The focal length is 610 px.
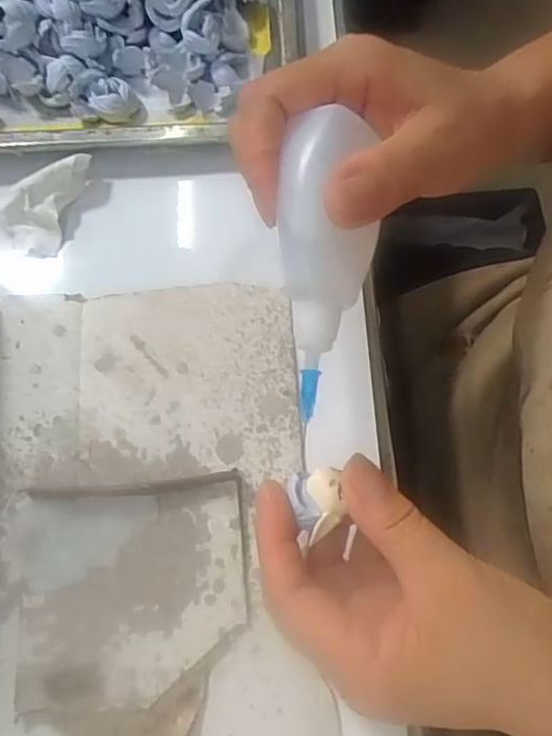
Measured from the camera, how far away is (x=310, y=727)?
0.840ft

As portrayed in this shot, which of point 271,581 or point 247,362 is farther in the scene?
point 247,362

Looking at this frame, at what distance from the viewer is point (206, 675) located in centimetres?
26.4

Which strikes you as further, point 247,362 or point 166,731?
point 247,362

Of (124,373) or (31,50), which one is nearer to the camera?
(124,373)

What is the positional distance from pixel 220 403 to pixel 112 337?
0.225 feet

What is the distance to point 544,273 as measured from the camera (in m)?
0.253

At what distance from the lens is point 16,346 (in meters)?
0.322

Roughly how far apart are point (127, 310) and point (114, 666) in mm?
173

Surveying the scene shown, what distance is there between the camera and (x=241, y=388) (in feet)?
1.023

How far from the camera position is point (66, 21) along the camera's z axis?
365mm

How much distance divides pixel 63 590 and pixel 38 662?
0.100 feet

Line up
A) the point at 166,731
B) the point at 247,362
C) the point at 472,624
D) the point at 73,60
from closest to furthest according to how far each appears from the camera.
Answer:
the point at 472,624, the point at 166,731, the point at 247,362, the point at 73,60

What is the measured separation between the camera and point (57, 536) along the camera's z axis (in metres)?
0.286

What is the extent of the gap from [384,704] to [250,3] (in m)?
0.386

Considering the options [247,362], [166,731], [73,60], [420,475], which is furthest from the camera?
[420,475]

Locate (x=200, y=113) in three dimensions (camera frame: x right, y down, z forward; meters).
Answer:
(-0.045, -0.150, 0.368)

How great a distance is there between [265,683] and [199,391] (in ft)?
0.455

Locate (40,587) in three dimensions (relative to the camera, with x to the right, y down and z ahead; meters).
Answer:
(-0.107, 0.100, 0.279)

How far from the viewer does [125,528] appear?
0.287 meters

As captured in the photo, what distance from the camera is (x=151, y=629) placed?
27.1cm

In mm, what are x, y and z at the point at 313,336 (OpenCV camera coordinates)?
(13, -11, 210)

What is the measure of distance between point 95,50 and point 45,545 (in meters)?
0.280
